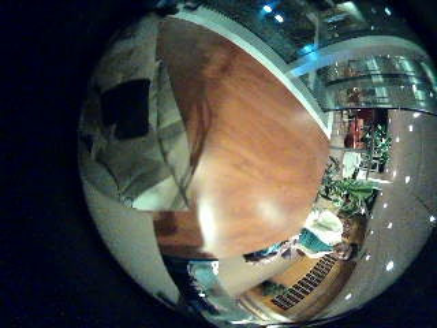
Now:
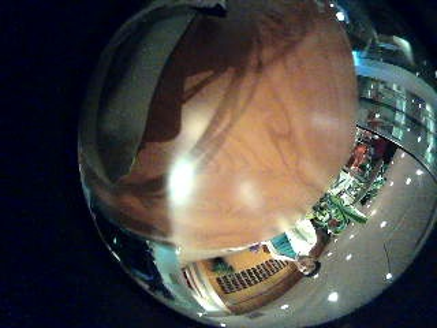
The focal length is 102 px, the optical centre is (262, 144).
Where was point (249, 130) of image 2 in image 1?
[223, 167]
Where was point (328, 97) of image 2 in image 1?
[263, 127]
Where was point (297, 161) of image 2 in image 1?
[261, 170]
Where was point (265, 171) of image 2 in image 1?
[242, 182]
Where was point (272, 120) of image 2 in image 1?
[232, 158]
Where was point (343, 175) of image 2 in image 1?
[349, 155]
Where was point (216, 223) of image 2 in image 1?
[230, 222]
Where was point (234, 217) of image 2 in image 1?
[239, 216]
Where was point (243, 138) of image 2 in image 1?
[223, 171]
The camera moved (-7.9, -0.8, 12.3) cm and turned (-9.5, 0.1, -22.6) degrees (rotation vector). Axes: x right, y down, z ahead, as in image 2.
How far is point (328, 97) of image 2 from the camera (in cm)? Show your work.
Match in image 1: (263, 127)
Lens distortion: too large to triangulate
Estimated depth ≈ 13.8 cm
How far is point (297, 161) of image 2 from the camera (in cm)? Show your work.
Match in image 1: (261, 170)
Lens distortion: small
Without the rotation = (261, 170) rotated by (9.5, -0.1, 22.6) degrees = (254, 151)
Parallax in x = 254 − 297 = -43 px
Pixels from centre = 254 − 262 = -8 px
Depth = (focal length × move right − pixels from centre × move ahead) ÷ parallax = (102 × (-7.9) − (-8) × 12.3) ÷ (-43) = (-805.8 − (-98.4)) ÷ (-43) = -707.4 ÷ (-43) = 16.5 cm
